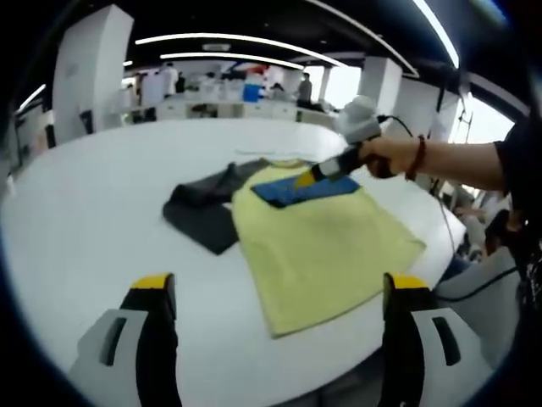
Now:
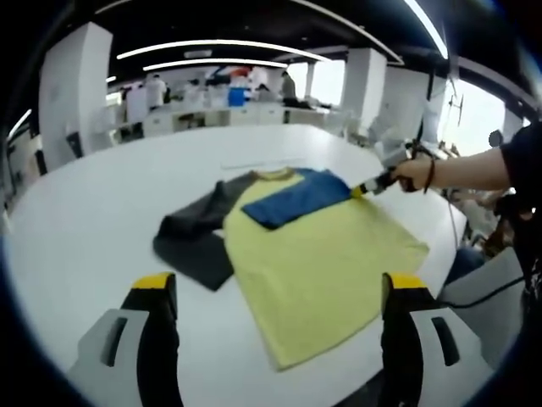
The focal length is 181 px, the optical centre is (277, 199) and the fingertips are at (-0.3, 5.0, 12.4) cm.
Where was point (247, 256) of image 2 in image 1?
[253, 229]
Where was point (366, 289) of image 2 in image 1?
[363, 272]
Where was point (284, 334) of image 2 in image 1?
[283, 303]
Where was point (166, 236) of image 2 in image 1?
[177, 203]
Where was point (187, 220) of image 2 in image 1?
[199, 191]
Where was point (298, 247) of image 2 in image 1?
[302, 226]
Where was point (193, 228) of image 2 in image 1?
[204, 198]
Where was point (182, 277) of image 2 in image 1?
[188, 240]
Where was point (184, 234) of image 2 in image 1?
[195, 203]
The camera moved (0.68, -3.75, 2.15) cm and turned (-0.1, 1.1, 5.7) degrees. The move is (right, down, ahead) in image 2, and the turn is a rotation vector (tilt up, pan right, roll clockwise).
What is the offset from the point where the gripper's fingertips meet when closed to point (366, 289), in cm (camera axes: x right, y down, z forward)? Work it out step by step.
In image 1: (363, 272)
Lens distortion: too large to triangulate
Depth ≈ 22.5 cm
Right of the camera ≈ 13.5 cm
Down from the camera ≈ 13.6 cm
From the fingertips = (right, down, depth) - fingertips = (13.5, 13.6, 22.5) - (-0.3, 5.0, 12.4) = (13.8, 8.6, 10.1) cm
Would closing now pinch that exact spot? no
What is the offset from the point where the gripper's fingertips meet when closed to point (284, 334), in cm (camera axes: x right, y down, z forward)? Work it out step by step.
In image 1: (283, 303)
Lens distortion: too large to triangulate
Depth ≈ 17.1 cm
Right of the camera ≈ 0.9 cm
Down from the camera ≈ 16.1 cm
From the fingertips = (right, down, depth) - fingertips = (0.9, 16.1, 17.1) - (-0.3, 5.0, 12.4) = (1.2, 11.1, 4.7) cm
Would closing now pinch that exact spot? no
